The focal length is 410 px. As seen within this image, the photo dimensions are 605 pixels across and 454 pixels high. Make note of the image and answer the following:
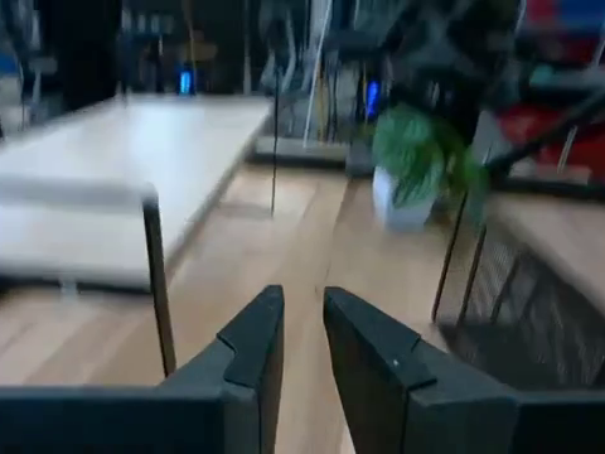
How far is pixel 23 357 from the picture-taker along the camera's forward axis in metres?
0.302

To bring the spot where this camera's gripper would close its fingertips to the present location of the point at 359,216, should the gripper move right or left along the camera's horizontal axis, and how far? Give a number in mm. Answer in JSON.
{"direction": "right", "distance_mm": 78}

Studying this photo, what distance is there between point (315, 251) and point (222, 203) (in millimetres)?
186

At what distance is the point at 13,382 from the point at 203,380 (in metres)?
0.312

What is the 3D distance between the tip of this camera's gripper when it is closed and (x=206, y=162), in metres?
0.230

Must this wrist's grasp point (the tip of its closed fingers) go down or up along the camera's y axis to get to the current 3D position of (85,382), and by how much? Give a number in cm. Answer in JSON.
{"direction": "down", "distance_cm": 9.5}

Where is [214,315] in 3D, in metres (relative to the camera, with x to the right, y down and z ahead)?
(-0.081, 0.082, 0.369)

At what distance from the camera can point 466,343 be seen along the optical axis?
1.164ft

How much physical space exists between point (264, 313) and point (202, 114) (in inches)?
16.67

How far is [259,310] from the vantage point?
0.087 m

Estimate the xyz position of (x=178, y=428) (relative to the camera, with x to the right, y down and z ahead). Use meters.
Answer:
(-0.011, 0.018, 0.035)

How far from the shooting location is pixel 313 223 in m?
0.554

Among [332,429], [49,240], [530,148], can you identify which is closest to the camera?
[49,240]

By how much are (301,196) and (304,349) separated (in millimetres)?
338

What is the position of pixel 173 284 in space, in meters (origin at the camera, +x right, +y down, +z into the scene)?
(-0.133, 0.059, 0.409)

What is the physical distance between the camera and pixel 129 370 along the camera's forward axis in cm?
30.1

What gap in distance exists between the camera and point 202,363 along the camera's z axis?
63 mm

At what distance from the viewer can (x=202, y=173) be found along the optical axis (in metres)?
0.294

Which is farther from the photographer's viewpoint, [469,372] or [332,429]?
[332,429]

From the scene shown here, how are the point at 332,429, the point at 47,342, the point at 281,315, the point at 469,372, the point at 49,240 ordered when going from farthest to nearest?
the point at 47,342
the point at 332,429
the point at 49,240
the point at 281,315
the point at 469,372

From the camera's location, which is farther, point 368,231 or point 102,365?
point 368,231

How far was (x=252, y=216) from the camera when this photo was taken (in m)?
0.564

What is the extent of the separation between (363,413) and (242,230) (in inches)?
18.10

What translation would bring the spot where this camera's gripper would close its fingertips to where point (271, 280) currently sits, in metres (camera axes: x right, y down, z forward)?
(-0.034, 0.036, 0.318)

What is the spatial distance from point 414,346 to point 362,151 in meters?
0.742

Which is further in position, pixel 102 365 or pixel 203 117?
pixel 203 117

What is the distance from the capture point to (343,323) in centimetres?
8.7
